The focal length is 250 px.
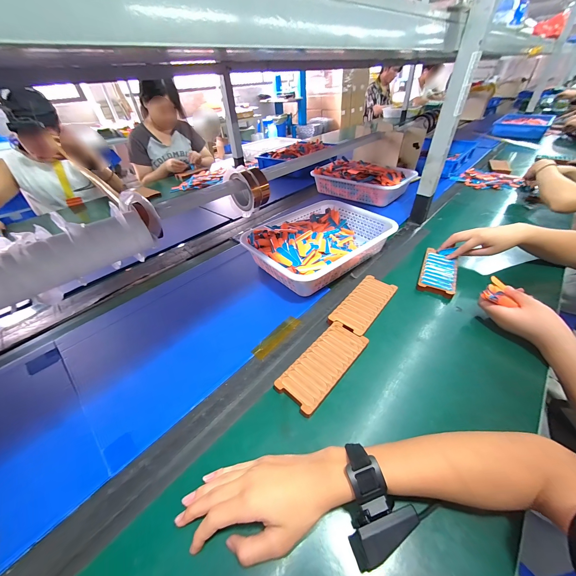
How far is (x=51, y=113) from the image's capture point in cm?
94.2

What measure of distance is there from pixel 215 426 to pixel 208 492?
0.084m

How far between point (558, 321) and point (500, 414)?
0.619ft

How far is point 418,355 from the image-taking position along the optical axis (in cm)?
44.1

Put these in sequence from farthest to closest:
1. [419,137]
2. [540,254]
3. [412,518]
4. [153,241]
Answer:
[419,137] → [540,254] → [153,241] → [412,518]

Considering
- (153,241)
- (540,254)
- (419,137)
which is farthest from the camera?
(419,137)

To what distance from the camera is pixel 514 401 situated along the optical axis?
36.3 cm

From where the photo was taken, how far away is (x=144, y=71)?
42.40 inches

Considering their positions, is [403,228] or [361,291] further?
[403,228]

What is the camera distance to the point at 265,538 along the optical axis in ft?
0.821

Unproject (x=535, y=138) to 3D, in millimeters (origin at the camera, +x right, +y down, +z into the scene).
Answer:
(1470, -891, 1465)

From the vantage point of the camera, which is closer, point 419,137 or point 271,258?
point 271,258

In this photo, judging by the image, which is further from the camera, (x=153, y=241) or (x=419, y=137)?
(x=419, y=137)

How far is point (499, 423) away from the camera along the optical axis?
34.0 centimetres

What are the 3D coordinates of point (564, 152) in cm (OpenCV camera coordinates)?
(171.7, -84.0, 153.0)

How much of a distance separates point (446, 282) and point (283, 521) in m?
0.535

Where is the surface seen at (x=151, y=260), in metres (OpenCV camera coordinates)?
(-0.378, -0.075, 0.682)

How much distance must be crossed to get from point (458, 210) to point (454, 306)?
506 mm

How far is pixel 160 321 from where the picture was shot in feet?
1.716

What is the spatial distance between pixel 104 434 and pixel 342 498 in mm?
335

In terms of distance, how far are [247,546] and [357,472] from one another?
0.434ft

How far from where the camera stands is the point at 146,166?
1.306 metres

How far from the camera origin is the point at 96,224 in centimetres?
44.4
